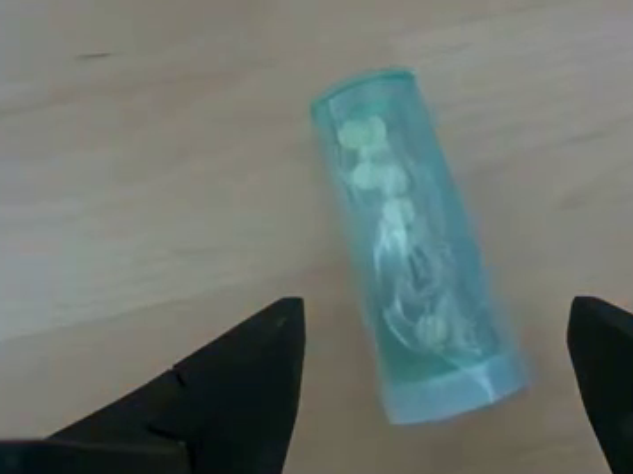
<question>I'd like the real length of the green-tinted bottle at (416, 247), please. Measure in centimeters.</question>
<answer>7.2 centimeters</answer>
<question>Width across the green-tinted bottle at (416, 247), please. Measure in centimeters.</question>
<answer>2.6 centimeters</answer>
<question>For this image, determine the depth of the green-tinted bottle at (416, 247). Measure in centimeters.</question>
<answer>11.4 centimeters</answer>
